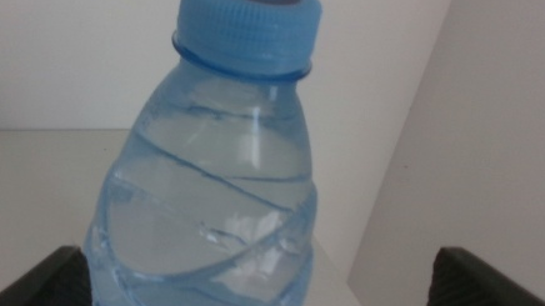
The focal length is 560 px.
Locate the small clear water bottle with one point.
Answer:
(208, 235)

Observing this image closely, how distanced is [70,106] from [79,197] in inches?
2.75

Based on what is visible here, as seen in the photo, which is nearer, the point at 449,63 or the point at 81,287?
the point at 81,287

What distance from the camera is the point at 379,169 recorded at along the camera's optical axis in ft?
1.541

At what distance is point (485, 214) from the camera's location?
38.9 centimetres

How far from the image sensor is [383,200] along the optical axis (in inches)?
18.74

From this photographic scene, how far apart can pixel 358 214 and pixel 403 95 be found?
114mm

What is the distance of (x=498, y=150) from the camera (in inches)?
14.85

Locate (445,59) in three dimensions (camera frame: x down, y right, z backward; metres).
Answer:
(-0.067, 0.122, -0.410)

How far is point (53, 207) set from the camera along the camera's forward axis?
29.3cm

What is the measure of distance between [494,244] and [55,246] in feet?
0.901

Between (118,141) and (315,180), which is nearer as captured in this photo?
(118,141)

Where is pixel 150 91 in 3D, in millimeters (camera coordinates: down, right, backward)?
(-40, -79, -362)

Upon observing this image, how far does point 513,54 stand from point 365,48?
92 mm

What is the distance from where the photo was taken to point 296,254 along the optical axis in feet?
1.044

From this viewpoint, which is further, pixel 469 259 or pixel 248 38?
pixel 248 38

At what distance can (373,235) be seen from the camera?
1.607 ft

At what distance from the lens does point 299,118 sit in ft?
1.354
